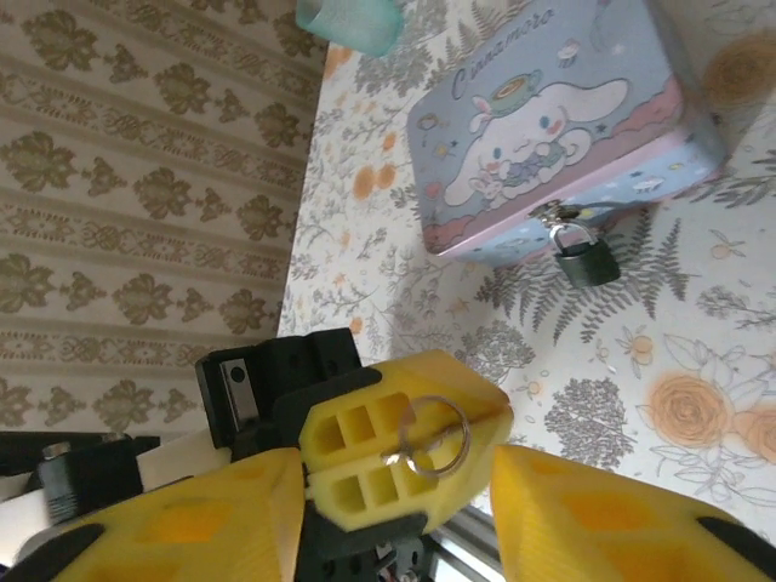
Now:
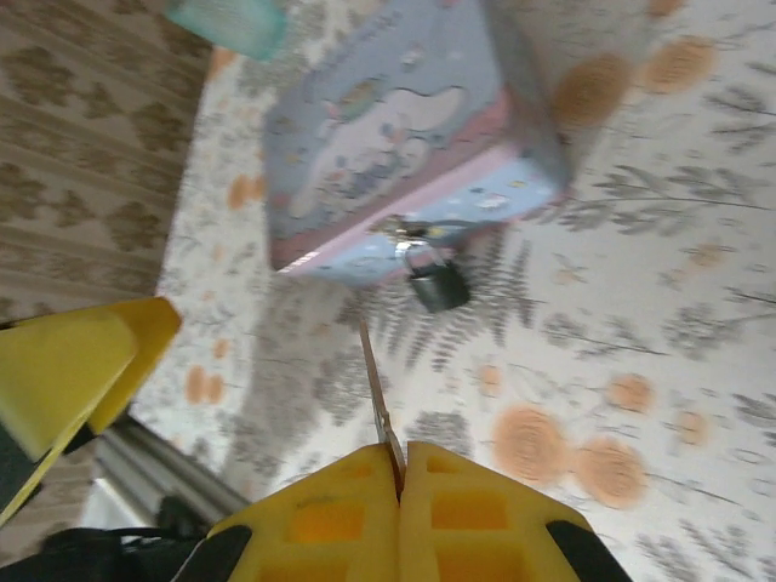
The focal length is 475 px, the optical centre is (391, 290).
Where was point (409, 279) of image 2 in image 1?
[555, 258]
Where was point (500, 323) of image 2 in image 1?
[651, 296]
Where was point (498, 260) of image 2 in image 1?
[648, 237]
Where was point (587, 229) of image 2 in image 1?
[746, 205]
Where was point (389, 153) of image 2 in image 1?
[550, 144]
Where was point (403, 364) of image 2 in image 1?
[548, 336]
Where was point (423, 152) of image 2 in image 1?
[587, 141]
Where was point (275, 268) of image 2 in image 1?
[431, 252]
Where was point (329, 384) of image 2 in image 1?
[472, 356]
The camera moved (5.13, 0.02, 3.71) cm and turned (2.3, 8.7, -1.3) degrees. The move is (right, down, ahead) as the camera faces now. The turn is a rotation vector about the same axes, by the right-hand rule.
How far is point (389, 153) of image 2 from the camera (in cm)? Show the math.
In image 1: (550, 144)
Lens distortion: small
With the camera's turn undone = (550, 144) rotated by (-2.3, -8.7, 1.3) degrees = (475, 172)
Disparity in x = 475 - 389 = 86 px
Pixels from centre = 475 - 391 = 84 px
Depth = (focal length × move right - pixels from centre × move ahead) / disparity = (475 × 5.13 - 84 × 3.71) / 86 = (2436.75 - 311.64) / 86 = 2125.11 / 86 = 24.7 cm
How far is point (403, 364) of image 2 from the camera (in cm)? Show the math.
In image 1: (548, 336)
Lens distortion: small
With the camera's turn undone = (548, 336) rotated by (-2.3, -8.7, 1.3) degrees = (471, 356)
Disparity in x = 471 - 403 = 68 px
Pixels from centre = 471 - 391 = 80 px
Depth = (focal length × move right - pixels from centre × move ahead) / disparity = (475 × 5.13 - 80 × 3.71) / 68 = (2436.75 - 296.8) / 68 = 2139.95 / 68 = 31.5 cm
